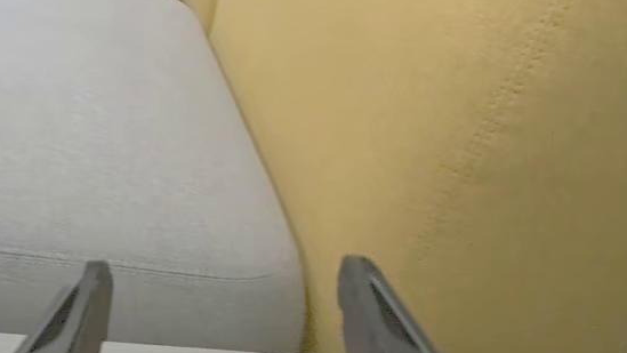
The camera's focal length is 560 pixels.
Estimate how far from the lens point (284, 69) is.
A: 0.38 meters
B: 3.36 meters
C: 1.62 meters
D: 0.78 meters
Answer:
D
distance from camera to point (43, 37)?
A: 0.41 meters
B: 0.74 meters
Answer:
B
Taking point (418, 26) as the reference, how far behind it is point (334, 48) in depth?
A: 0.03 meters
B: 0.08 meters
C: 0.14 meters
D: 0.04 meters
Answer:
C
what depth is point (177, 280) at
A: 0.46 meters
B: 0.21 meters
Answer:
A
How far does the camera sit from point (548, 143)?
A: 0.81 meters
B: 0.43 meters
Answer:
B
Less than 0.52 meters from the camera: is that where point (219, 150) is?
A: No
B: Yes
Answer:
A
